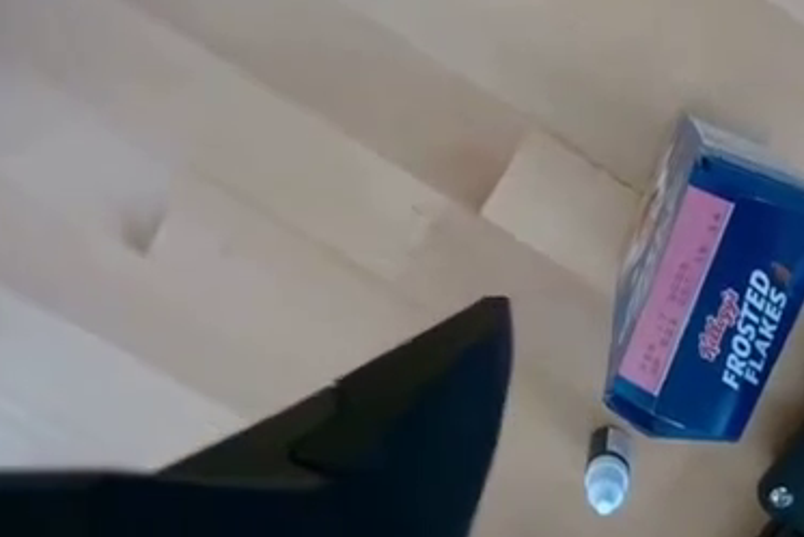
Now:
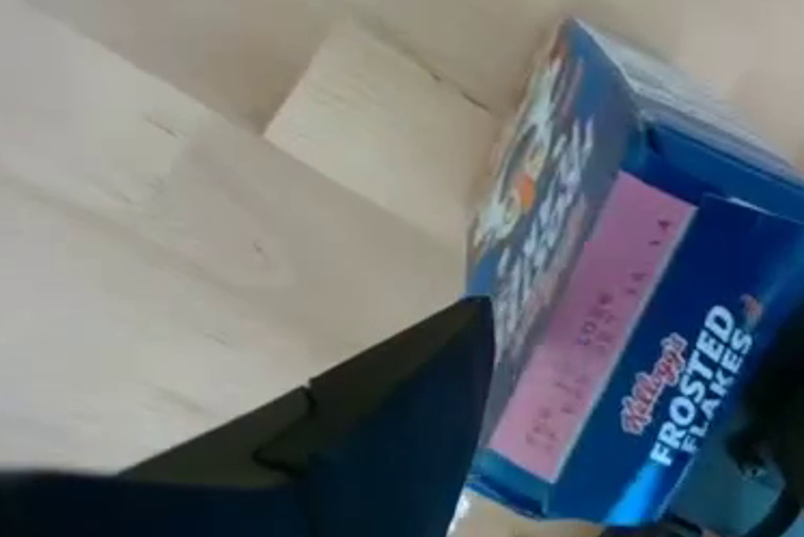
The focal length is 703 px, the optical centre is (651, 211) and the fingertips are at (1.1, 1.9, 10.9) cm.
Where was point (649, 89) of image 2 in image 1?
[719, 146]
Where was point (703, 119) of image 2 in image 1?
[752, 160]
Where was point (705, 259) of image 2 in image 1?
[745, 238]
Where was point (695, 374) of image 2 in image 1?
[746, 319]
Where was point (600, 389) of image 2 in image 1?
[683, 327]
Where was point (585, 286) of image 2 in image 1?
[671, 262]
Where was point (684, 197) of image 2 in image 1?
[726, 197]
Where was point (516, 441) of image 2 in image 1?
[634, 368]
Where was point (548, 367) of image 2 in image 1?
[651, 317]
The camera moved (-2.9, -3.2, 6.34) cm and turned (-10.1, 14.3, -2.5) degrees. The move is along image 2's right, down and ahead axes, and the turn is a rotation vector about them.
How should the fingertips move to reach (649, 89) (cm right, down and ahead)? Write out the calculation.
In image 1: (719, 146)
Lens distortion: small
Corrected for the turn = (719, 146) rotated by (10.1, -14.3, 2.5) degrees = (547, 15)
Parallax in x = 547 − 649 = -102 px
Pixels from centre = 547 − 651 = -104 px
Depth = (focal length × move right − pixels from centre × move ahead) ÷ parallax = (703 × (-2.9) − (-104) × 6.34) ÷ (-102) = (-2038.7 − (-659.36)) ÷ (-102) = -1379.34 ÷ (-102) = 13.5 cm
Right of the camera = (x − centre x) × depth ÷ focal length = (649 − 651) × 13.5 ÷ 703 = 0.0 cm
Down from the camera = (y − centre y) × depth ÷ focal length = (89 − 211) × 13.5 ÷ 703 = -2.3 cm
From the fingertips = (right, down, depth) − fingertips = (0.0, -2.3, 13.5) − (1.1, 1.9, 10.9) = (-1.1, -4.2, 2.6) cm
Between the fingers? no
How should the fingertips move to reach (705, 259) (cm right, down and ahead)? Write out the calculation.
In image 1: (745, 238)
Lens distortion: small
Corrected for the turn = (745, 238) rotated by (10.1, -14.3, 2.5) degrees = (570, 113)
Parallax in y = 113 − 259 = -146 px
Pixels from centre = 113 − 211 = -98 px
Depth = (focal length × move down − pixels from centre × move ahead) ÷ parallax = (703 × (-3.2) − (-98) × 6.34) ÷ (-146) = (-2249.6 − (-621.32)) ÷ (-146) = -1628.28 ÷ (-146) = 11.2 cm
Right of the camera = (x − centre x) × depth ÷ focal length = (705 − 651) × 11.2 ÷ 703 = 0.9 cm
Down from the camera = (y − centre y) × depth ÷ focal length = (259 − 211) × 11.2 ÷ 703 = 0.8 cm
From the fingertips = (right, down, depth) − fingertips = (0.9, 0.8, 11.2) − (1.1, 1.9, 10.9) = (-0.2, -1.1, 0.3) cm
Between the fingers? maybe
